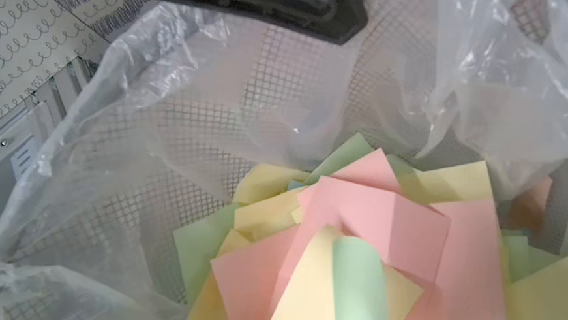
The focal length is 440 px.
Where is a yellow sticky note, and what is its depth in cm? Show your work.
Position in the image: (260, 219)
Edge pixels: (234, 228), (297, 207)
Size in pixels = √((297 - 234)² + (228 - 207)²) = 66 px
True size ≈ 3.5 cm
Distance = focal length · true size / size in pixels = 440 · 3.5 / 66 = 23.3 cm
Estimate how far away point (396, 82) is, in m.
0.196
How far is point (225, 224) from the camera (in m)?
0.231
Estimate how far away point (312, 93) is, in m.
0.197
